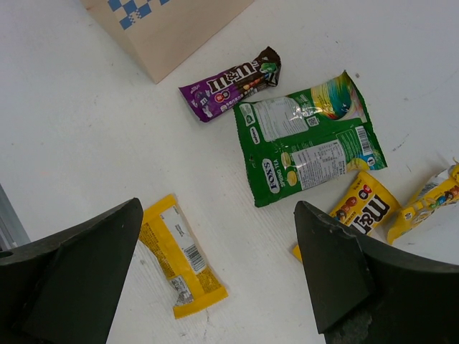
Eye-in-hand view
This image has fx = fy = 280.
Moving straight along its axis, the tool tip reaches the level of the yellow candy packet @ column 166, row 234 after 2.9 inches.
The Euclidean distance from the gripper fingertips to the yellow bar wrapper @ column 439, row 193 is 11.8 inches.
Seen from the camera, the green pouch @ column 302, row 139 lies at a depth of 13.5 inches.
To bring the tool in line with the yellow candy packet @ column 166, row 234, nudge it left.
The horizontal offset in the image from the tool tip to the green pouch @ column 302, row 139 is 3.7 inches to the right.
